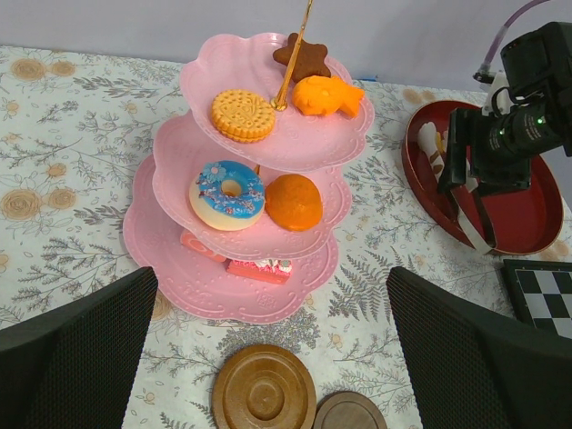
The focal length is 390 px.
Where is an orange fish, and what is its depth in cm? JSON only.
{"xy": [324, 94], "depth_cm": 31.3}
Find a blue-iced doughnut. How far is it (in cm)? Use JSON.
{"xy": [227, 186], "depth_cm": 35.7}
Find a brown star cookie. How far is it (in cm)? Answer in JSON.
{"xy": [310, 61], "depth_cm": 33.0}
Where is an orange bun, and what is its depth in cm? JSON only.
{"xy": [292, 194], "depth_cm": 37.6}
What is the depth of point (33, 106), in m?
0.483
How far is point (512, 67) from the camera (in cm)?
41.9
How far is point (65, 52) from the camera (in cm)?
53.7
